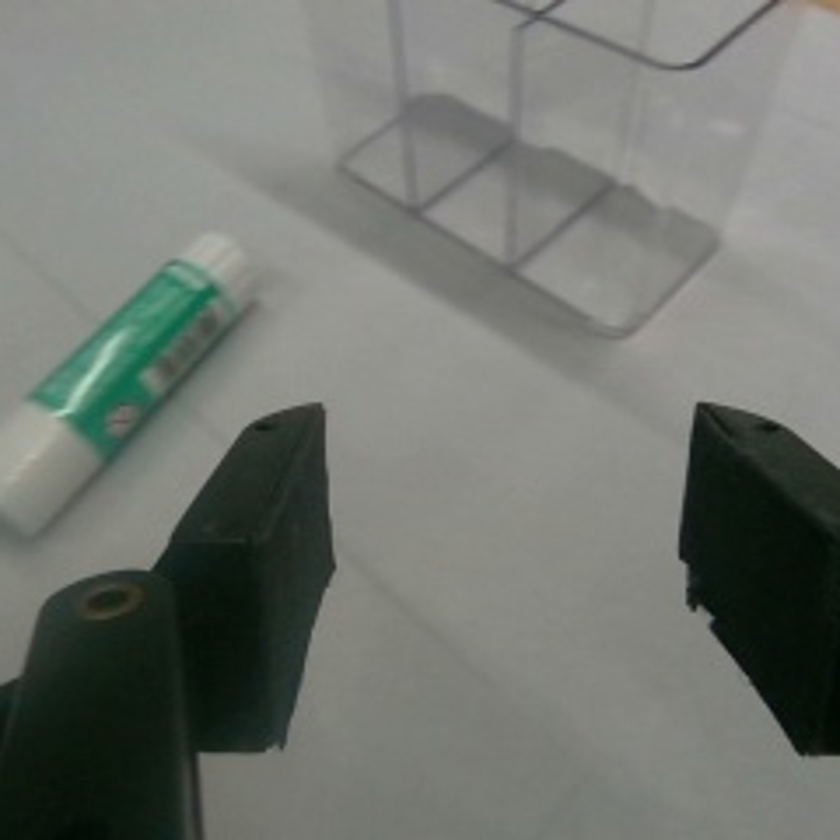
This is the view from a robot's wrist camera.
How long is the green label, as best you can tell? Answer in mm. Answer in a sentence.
At full length, the green label measures close to 53 millimetres.
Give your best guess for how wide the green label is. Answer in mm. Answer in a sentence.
The width of the green label is 23 millimetres.
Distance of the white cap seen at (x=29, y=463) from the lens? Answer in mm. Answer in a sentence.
From the lens, the white cap seen at (x=29, y=463) is about 183 millimetres away.
